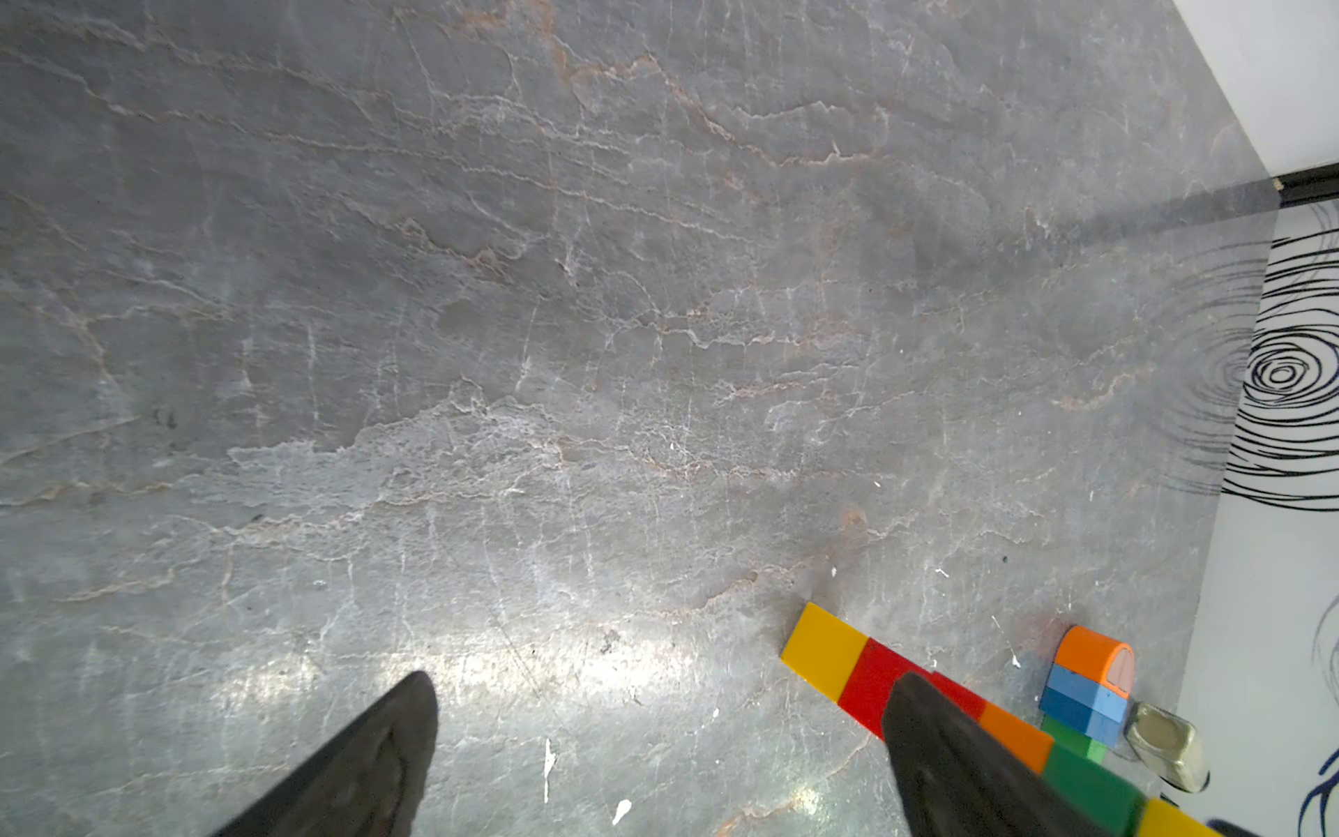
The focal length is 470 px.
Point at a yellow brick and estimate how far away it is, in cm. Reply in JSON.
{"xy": [825, 646], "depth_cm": 22.6}
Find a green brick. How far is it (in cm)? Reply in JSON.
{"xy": [1113, 803], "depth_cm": 12.8}
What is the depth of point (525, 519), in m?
0.174
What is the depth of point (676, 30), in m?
0.183
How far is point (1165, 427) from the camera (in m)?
0.458
